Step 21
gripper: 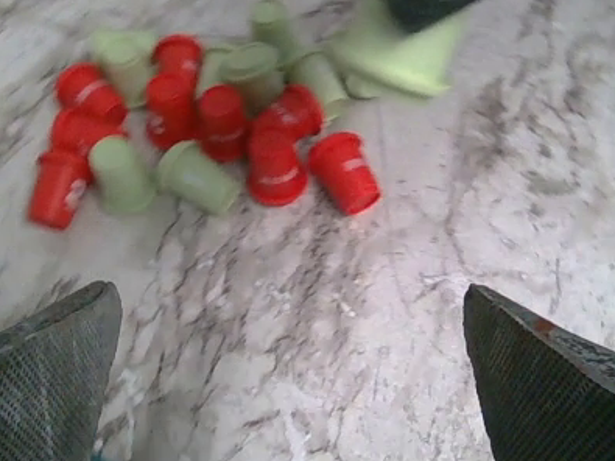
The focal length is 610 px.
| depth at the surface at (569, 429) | 9.1cm |
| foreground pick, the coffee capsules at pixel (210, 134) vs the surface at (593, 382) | The surface at (593, 382) |
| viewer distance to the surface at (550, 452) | 9.9cm |
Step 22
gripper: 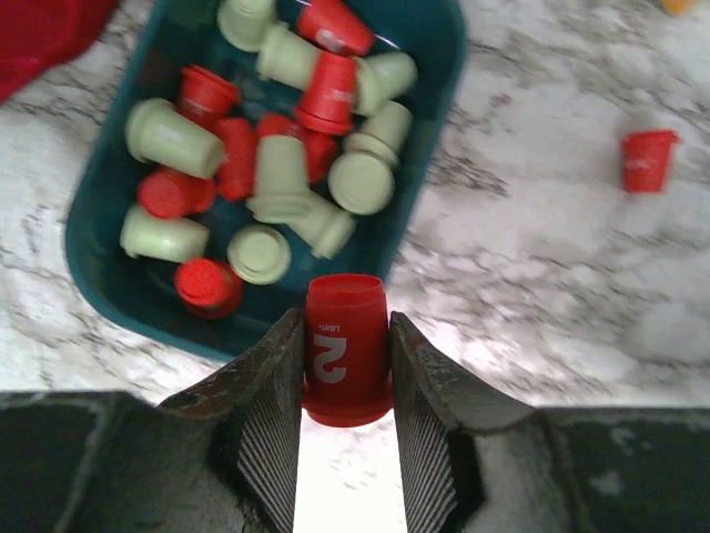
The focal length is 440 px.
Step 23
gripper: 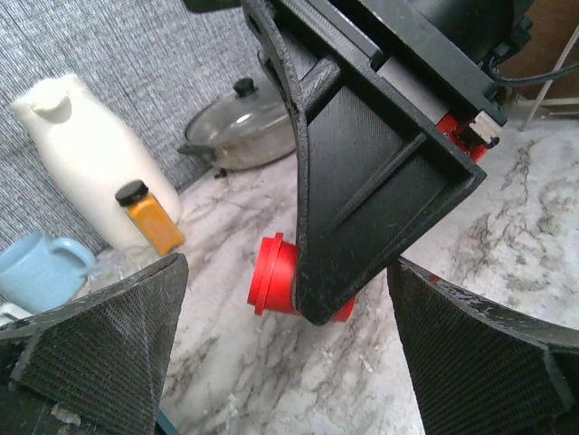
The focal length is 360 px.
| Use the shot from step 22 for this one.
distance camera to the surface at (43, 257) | 27.0cm |
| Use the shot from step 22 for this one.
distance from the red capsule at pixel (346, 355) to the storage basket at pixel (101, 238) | 17.4cm |
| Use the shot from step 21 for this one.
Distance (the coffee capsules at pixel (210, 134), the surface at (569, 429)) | 31.0cm |
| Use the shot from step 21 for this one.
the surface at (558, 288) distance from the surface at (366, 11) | 23.5cm |
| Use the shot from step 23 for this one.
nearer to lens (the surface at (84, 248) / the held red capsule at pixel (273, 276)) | The held red capsule at pixel (273, 276) |
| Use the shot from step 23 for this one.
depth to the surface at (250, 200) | 54.9cm |
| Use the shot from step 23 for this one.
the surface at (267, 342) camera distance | 34.1cm |
